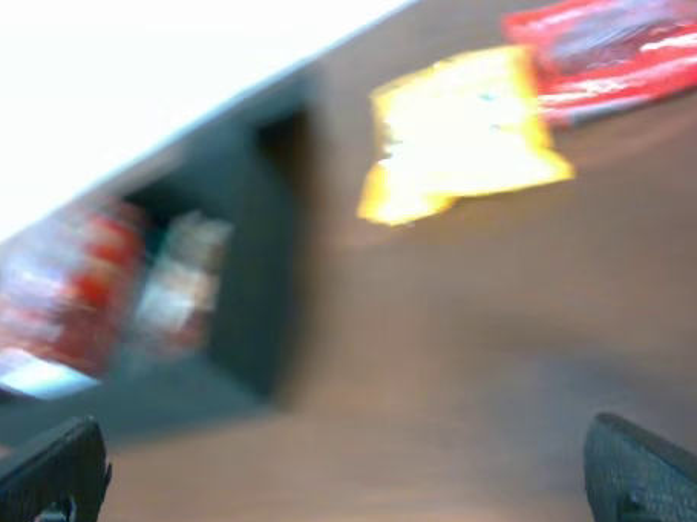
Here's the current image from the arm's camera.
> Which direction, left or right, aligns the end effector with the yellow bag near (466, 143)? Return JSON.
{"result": "right"}
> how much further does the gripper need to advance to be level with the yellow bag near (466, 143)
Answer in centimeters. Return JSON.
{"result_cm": 24.2}
